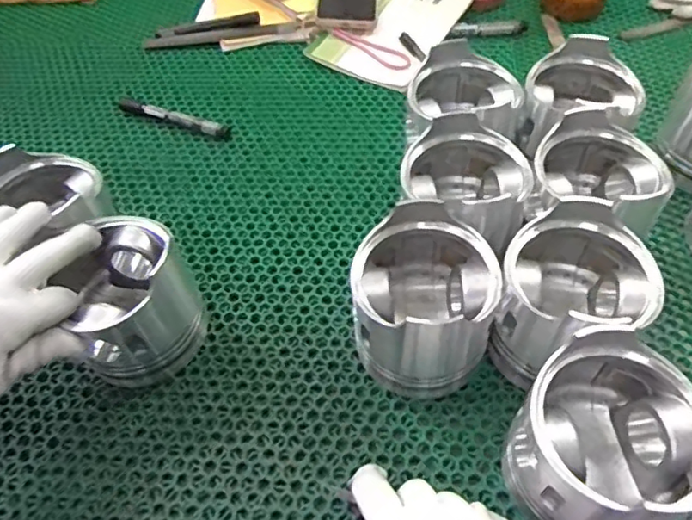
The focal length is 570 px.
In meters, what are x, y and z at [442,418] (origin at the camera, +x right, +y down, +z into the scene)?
(0.072, 0.118, 0.423)

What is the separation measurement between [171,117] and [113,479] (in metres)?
0.393

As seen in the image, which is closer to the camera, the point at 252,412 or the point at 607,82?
the point at 252,412

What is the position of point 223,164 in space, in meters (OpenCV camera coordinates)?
(-0.129, -0.100, 0.601)

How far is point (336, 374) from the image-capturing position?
17.73 inches

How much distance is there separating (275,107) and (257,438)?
0.385 meters

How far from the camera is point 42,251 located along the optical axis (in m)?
0.381

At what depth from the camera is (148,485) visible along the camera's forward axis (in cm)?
40.8

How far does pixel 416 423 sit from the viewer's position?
0.423m

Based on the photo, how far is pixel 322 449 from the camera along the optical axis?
16.37 inches

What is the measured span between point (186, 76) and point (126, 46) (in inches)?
4.24

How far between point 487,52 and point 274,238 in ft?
1.237

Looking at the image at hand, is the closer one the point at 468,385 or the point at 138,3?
the point at 468,385

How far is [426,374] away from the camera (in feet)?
1.353

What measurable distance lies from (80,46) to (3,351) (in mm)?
518

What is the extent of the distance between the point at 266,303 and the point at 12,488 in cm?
22.8

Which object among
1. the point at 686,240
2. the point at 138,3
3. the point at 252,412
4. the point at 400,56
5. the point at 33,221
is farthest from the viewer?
the point at 138,3

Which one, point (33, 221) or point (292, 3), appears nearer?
point (33, 221)

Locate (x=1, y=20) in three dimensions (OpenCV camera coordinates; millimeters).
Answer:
(-482, -335, 796)

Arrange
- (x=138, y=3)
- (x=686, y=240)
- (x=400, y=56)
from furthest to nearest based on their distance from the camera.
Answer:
(x=138, y=3) → (x=400, y=56) → (x=686, y=240)

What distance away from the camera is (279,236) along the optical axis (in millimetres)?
538

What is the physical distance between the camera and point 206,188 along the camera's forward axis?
1.911ft

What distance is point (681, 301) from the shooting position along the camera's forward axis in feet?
1.562
